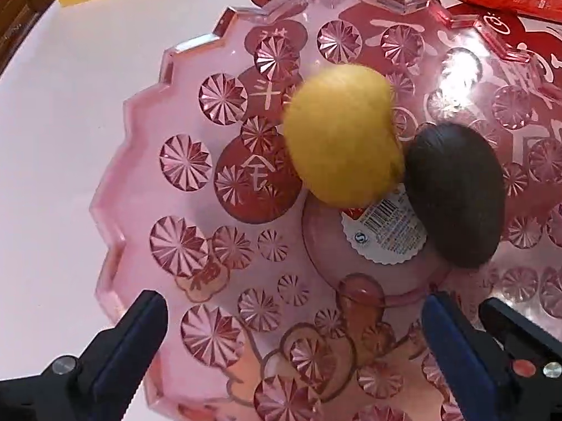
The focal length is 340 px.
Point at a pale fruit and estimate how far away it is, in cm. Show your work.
Location: (343, 148)
Edges: (329, 67), (354, 207)
Size in pixels = √((354 − 329)² + (207 − 67)²) = 142 px
True size ≈ 6.7 cm
Distance from the camera = focal length × true size ÷ size in pixels = 340 × 6.7 ÷ 142 = 16.0 cm
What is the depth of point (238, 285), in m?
0.158
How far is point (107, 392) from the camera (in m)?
0.067
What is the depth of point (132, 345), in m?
0.083
